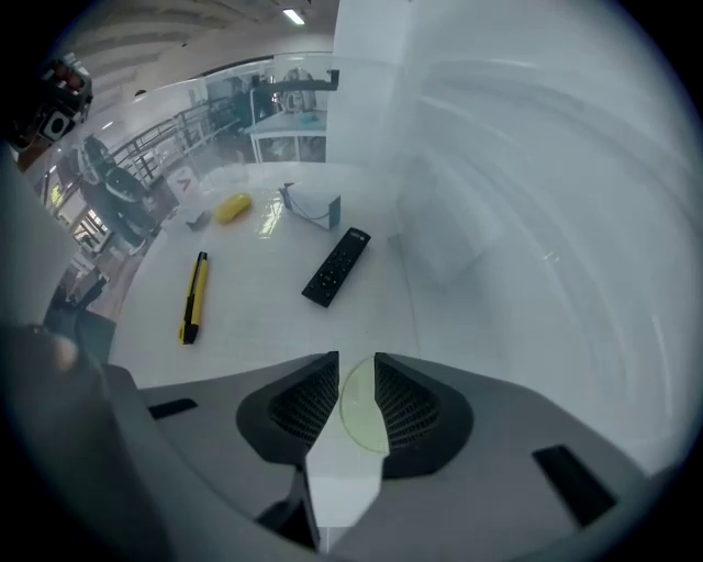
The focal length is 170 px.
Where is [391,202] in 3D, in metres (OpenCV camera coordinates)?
(0.093, -0.188, 0.388)

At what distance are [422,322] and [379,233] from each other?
0.19 meters

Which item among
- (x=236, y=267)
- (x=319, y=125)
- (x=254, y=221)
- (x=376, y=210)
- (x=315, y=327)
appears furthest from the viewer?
(x=319, y=125)

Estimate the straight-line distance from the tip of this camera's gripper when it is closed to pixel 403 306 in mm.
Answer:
168

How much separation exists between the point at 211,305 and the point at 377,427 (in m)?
0.30

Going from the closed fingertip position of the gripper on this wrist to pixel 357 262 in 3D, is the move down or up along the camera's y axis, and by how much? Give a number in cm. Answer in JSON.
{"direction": "up", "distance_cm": 7.9}

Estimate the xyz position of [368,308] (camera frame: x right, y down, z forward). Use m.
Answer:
(0.022, 0.047, 0.245)

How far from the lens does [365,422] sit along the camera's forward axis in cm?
16.6

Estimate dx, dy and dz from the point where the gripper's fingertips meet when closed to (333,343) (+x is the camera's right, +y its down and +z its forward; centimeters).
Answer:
(-2.1, 3.6, 10.9)

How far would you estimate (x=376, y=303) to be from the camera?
250mm

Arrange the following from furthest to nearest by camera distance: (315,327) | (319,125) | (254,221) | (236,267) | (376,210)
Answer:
(319,125)
(376,210)
(254,221)
(236,267)
(315,327)

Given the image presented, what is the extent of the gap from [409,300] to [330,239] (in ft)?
0.58

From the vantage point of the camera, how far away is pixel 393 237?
324mm

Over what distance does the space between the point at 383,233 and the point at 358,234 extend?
2.50 inches

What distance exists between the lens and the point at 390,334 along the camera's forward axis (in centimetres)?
22.8

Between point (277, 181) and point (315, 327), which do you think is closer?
point (315, 327)

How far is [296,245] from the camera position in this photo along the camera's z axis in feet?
0.96

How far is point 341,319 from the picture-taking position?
0.23 metres

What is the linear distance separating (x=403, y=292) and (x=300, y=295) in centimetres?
16.4

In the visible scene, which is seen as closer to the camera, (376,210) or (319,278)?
(319,278)

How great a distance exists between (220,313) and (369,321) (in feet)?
0.76

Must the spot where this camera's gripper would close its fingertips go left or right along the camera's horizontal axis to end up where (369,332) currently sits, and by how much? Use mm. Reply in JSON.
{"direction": "right", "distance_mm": 29}

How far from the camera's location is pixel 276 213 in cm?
33.0

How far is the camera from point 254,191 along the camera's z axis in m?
0.37

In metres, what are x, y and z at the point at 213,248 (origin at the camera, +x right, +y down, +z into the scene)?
(-0.279, -0.058, 0.269)

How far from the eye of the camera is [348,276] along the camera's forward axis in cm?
27.0

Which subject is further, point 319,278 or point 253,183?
point 253,183
